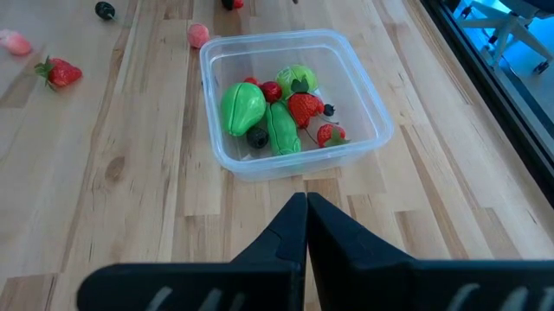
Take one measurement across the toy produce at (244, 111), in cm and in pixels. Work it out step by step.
Physical span: about 5.5 cm
Opposite edges: (244, 83), (244, 133)
Span in pixels = 133 - 83 = 50 px
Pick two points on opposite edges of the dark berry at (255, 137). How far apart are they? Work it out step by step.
Physical span: about 2.5 cm
Opposite edges: (247, 137), (268, 137)
Span in pixels = 268 - 247 = 21 px
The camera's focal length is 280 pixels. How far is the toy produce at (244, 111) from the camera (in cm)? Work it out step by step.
Depth = focal length * physical span / span in pixels = 280 * 5.5 / 50 = 30.8 cm
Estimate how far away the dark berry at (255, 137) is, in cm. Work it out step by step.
Depth = focal length * physical span / span in pixels = 280 * 2.5 / 21 = 33.3 cm
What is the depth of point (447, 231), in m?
0.293
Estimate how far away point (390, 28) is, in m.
0.470
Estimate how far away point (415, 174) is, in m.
0.325
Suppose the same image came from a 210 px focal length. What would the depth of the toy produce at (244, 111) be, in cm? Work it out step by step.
Depth = focal length * physical span / span in pixels = 210 * 5.5 / 50 = 23.1 cm
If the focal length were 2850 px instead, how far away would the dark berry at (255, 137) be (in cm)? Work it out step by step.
Depth = focal length * physical span / span in pixels = 2850 * 2.5 / 21 = 339.3 cm
